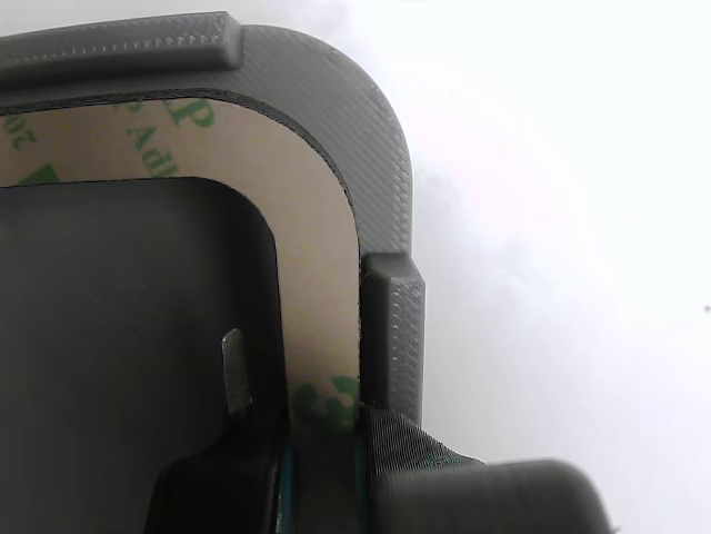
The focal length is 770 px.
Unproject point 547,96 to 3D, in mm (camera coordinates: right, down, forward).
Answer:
(48, -50, 195)

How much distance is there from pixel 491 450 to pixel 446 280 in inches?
2.08

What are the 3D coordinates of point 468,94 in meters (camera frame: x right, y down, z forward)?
(0.026, -0.050, 0.194)

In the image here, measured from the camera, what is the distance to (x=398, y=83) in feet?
0.633

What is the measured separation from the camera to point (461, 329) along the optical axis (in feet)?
0.684

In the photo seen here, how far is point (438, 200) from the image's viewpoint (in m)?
0.200

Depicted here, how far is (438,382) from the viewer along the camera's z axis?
0.694 ft

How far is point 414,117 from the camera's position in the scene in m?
0.195

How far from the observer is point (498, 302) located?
0.207 meters

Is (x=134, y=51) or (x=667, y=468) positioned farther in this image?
(x=667, y=468)

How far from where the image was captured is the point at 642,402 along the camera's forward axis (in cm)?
21.6

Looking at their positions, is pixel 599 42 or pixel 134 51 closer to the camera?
pixel 134 51

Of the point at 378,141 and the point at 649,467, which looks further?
the point at 649,467

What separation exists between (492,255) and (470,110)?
0.039 m

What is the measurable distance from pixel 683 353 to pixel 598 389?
3.0 centimetres

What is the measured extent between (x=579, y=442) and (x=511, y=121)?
96 millimetres

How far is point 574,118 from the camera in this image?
196 mm

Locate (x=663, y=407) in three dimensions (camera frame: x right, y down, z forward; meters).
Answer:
(0.091, 0.038, 0.217)

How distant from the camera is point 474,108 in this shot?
0.195 meters

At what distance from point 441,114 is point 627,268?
0.068 meters

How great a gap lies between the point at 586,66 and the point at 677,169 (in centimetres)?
4.0
